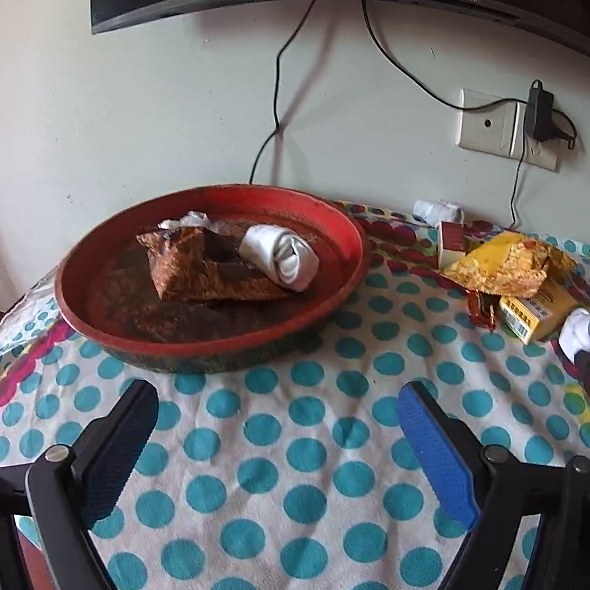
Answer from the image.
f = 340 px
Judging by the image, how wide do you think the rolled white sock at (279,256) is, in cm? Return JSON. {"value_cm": 4.6}
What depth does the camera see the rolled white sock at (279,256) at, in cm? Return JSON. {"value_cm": 29.6}
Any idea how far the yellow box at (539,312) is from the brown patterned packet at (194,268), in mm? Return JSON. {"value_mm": 309}
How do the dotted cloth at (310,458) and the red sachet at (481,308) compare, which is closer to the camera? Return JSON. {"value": "dotted cloth"}
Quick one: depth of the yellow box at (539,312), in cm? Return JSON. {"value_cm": 24.3}
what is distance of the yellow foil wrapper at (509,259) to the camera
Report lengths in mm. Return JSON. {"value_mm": 277}
